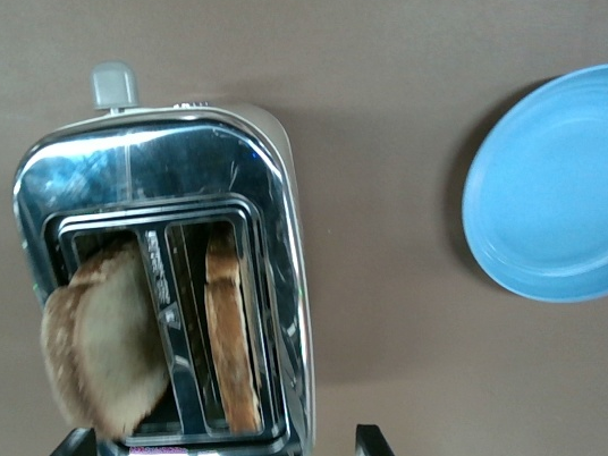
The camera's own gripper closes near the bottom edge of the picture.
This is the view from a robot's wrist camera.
Q: Quick one: gripper-relative move to the slice at (102, 348), all three components?
A: 0.070 m left, 0.015 m up and 0.066 m forward.
Q: Which way and how far, on each of its three axes, should the hand travel to reach the blue plate at (539, 202)?
A: Looks like 0.259 m right, 0.101 m up and 0.229 m forward.
Q: Operator question: is the toaster at (151, 174) to the gripper's left in this view?
A: Yes.
Q: Give the along-axis distance from the fingertip plane to the toaster at (151, 174).
A: The toaster at (151, 174): 0.063 m.
Q: I want to point straight at the toaster at (151, 174). In my camera view, up or down?
A: Head up to aim at the toaster at (151, 174).
